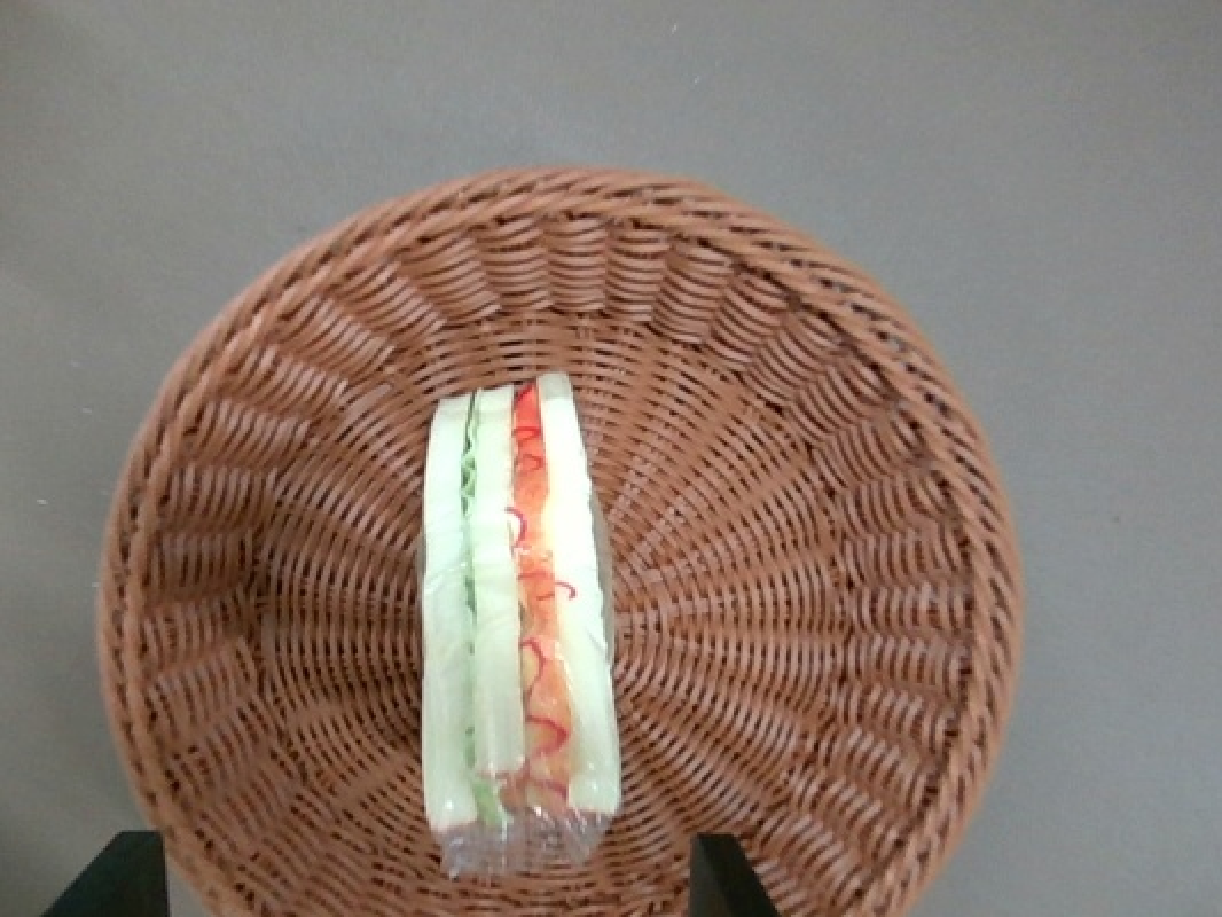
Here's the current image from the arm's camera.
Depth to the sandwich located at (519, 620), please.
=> 23.6 centimeters
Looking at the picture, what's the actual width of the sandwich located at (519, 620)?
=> 5.1 centimeters
